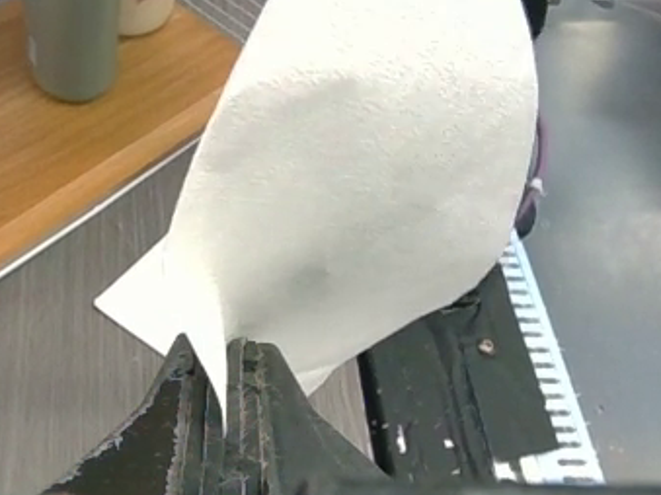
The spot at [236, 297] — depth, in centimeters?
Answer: It's about 13.1 cm away.
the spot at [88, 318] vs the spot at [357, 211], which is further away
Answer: The farther one is the spot at [88, 318].
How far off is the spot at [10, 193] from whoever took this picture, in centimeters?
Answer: Its depth is about 51.6 cm.
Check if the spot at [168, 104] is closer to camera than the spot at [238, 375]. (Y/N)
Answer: N
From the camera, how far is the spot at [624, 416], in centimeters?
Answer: I'd estimate 54.3 cm.
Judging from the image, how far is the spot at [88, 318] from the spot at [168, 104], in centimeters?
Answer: They're about 18.2 cm apart.
